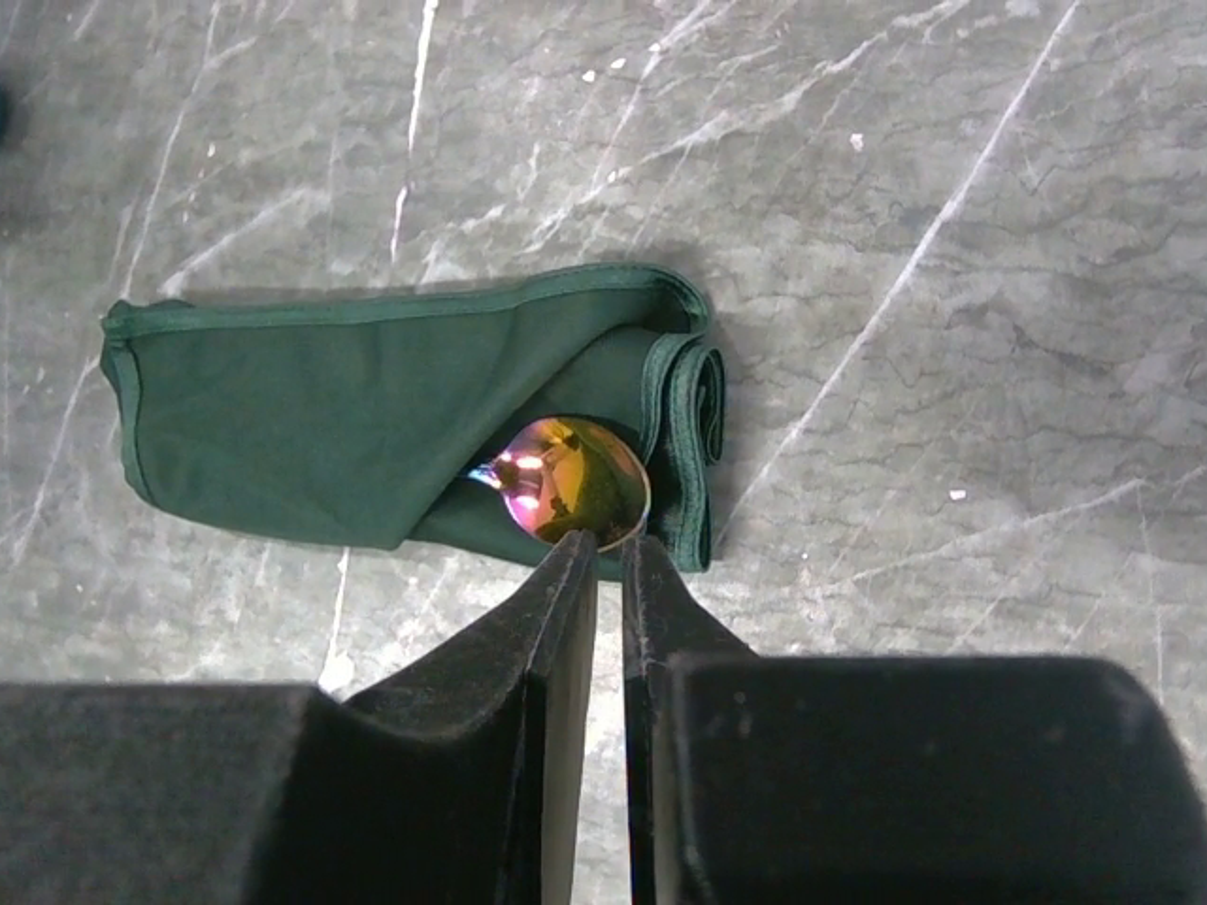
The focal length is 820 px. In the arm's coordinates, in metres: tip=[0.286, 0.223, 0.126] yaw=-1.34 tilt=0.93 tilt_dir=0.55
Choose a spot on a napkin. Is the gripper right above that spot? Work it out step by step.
Napkin: at (340, 417)
Going straight down, the gripper lands at: (774, 506)
Error right in the image ~ -0.151 m
Error up in the image ~ 0.030 m
Image right, in the arm's axes = (cos(yaw), sin(yaw)) = (cos(-1.34), sin(-1.34)) = (0.229, -0.973)
Image up, in the arm's axes = (-sin(yaw), cos(yaw)) = (0.973, 0.229)
Move = error right * image right + error up * image up = -0.151 * (0.229, -0.973) + 0.030 * (0.973, 0.229) = (-0.005, 0.154) m
Target = tip + move = (0.286, 0.223) + (-0.005, 0.154) = (0.281, 0.377) m
Length of the move = sqrt((-0.005)**2 + 0.154**2) = 0.154 m
Lined up (within 0.02 m)? 0.154 >= 0.02, so no
